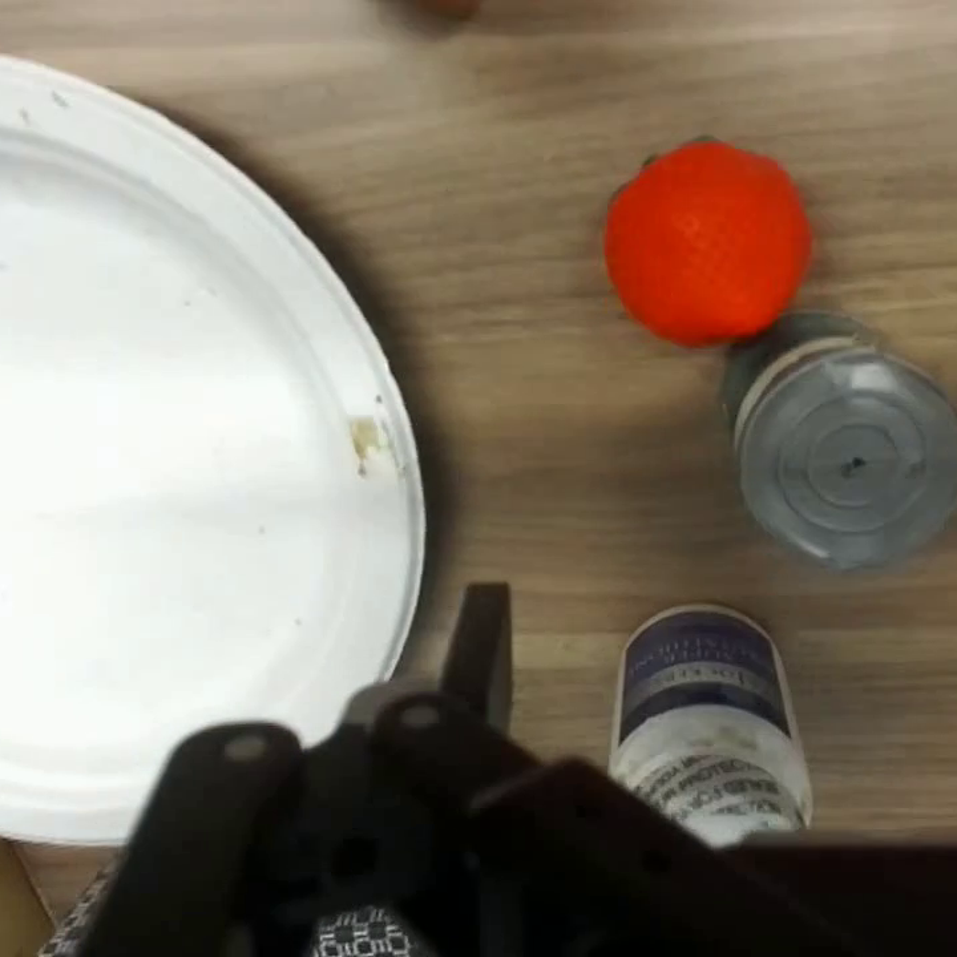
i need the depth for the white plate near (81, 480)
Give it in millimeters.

271

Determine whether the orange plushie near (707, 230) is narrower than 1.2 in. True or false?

false

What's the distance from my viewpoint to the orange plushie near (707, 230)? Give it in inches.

7.8

